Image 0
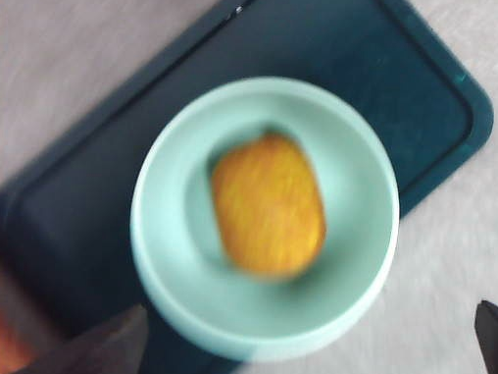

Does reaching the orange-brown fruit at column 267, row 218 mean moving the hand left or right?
left

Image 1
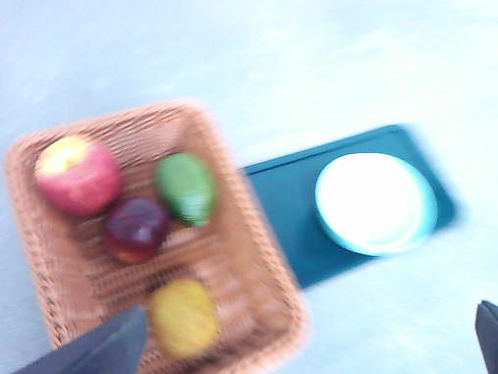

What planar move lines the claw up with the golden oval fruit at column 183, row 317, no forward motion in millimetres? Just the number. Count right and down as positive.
-112, 151

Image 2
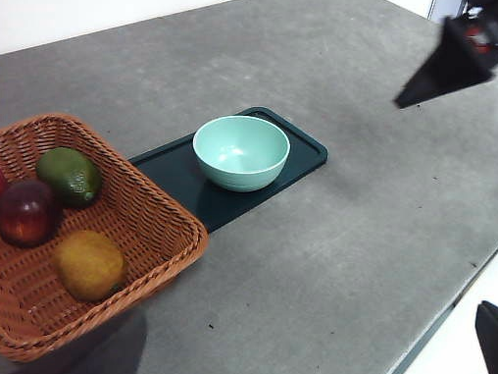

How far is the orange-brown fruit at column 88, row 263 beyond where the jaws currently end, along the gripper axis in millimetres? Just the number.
263

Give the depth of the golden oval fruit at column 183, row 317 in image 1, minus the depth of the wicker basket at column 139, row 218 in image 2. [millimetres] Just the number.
-107

